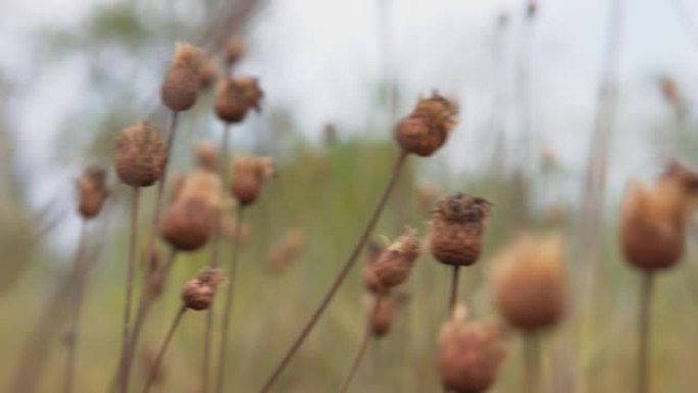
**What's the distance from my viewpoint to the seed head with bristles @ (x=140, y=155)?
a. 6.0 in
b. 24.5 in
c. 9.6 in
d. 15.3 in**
d

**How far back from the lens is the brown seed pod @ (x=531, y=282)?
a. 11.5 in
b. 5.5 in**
a

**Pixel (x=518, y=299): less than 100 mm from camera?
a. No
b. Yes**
a

